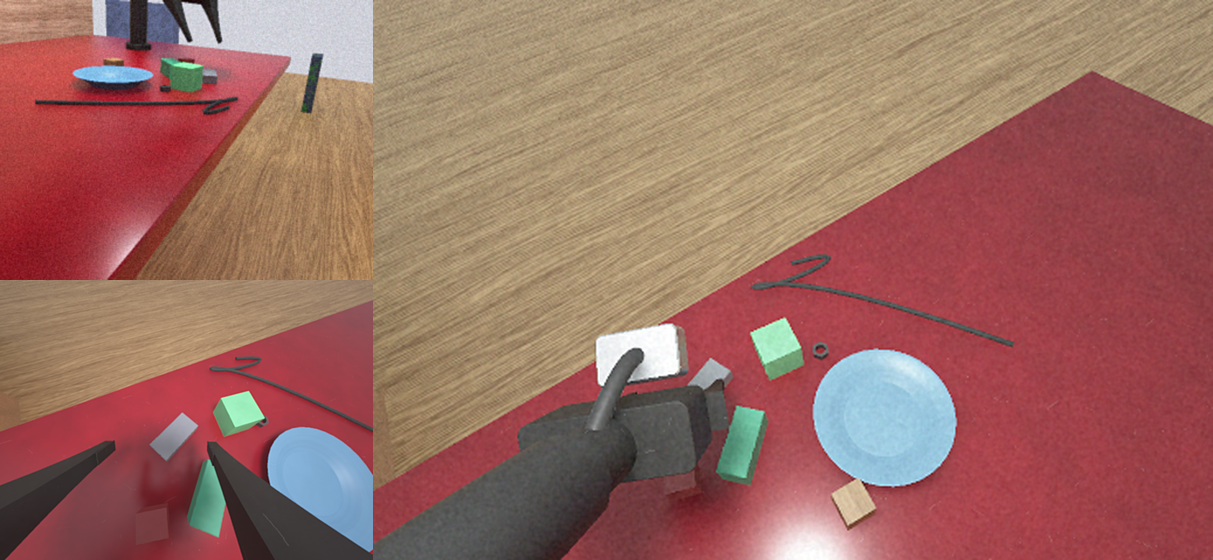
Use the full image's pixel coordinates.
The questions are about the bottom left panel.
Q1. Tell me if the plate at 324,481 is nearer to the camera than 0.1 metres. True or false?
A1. False.

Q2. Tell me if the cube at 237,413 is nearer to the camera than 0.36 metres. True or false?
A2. True.

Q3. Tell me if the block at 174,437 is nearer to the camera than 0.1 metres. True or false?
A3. False.

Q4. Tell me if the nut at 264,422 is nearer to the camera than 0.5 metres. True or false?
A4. True.

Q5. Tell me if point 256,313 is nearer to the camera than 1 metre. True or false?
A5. False.

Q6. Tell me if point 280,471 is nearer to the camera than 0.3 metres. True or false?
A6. True.

